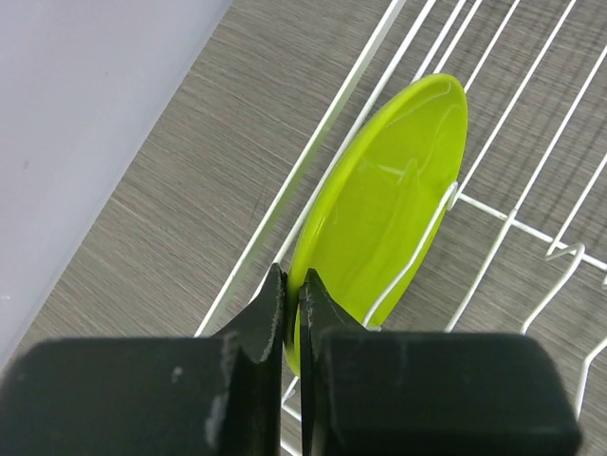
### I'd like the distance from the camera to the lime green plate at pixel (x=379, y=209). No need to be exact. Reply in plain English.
Roughly 0.19 m from the viewpoint.

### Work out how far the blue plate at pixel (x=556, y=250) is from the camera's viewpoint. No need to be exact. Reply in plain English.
This image doesn't seem to have a blue plate in it.

